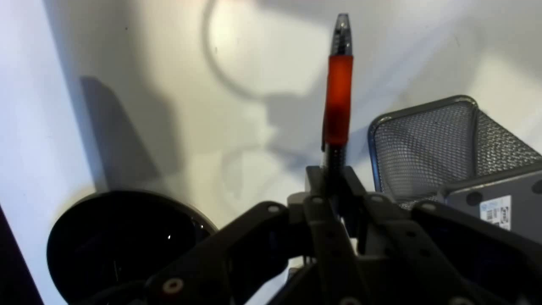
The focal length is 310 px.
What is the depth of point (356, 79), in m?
0.264
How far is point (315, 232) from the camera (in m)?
0.099
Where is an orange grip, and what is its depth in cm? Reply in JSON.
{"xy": [339, 74], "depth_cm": 13.5}
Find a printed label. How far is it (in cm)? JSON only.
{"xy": [496, 208], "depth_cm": 19.0}
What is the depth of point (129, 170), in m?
0.294
